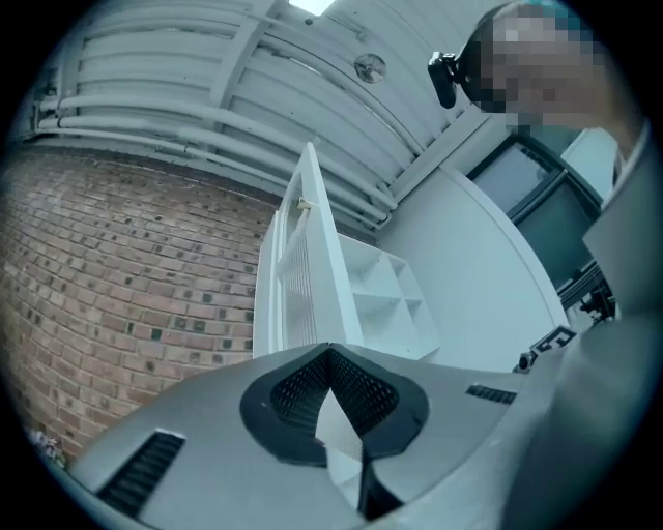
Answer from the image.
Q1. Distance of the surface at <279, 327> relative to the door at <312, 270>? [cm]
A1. 23.7 cm

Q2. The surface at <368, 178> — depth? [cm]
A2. 156.0 cm

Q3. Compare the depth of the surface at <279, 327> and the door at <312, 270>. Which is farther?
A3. The surface at <279, 327>

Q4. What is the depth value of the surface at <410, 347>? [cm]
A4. 70.5 cm

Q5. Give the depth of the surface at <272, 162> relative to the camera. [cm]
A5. 91.7 cm

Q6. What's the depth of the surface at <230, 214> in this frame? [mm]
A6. 821 mm

